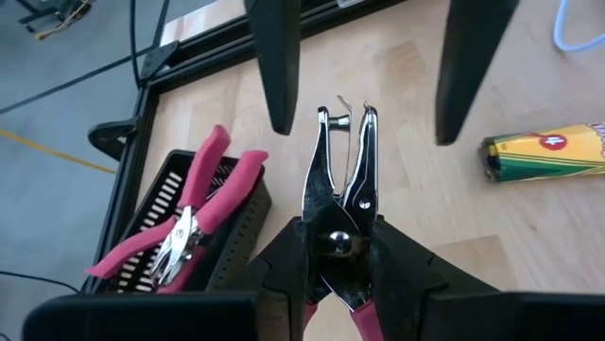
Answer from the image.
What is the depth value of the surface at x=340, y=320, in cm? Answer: 22.3
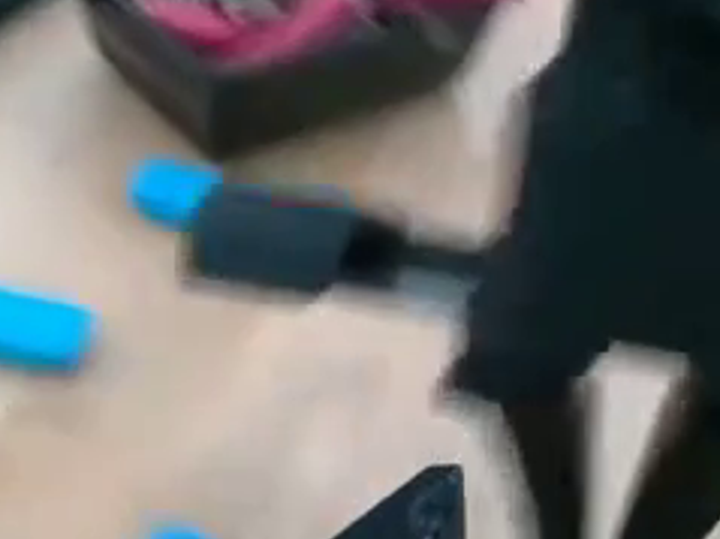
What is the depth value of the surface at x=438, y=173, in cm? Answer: 40.4
